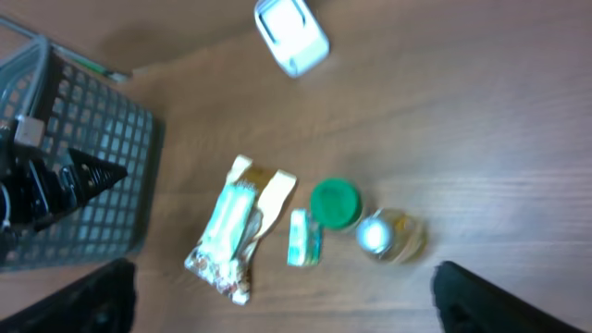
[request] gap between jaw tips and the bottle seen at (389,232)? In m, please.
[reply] about 0.193 m
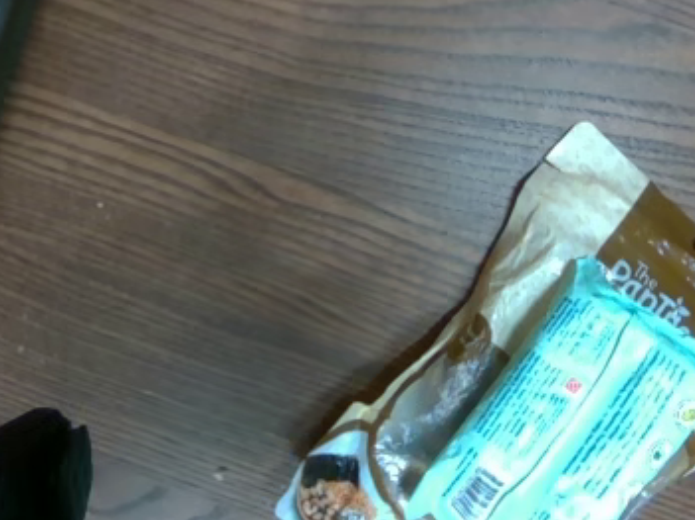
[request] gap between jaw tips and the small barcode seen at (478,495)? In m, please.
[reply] about 0.181 m
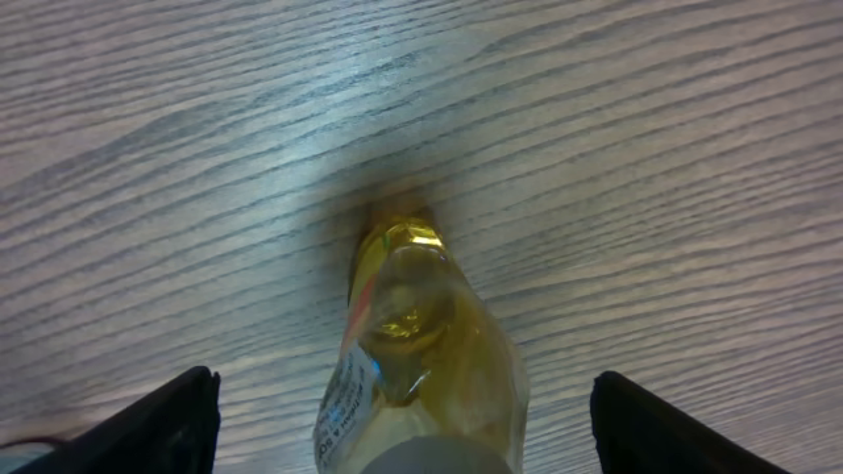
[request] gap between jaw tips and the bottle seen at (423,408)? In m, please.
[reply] about 0.018 m
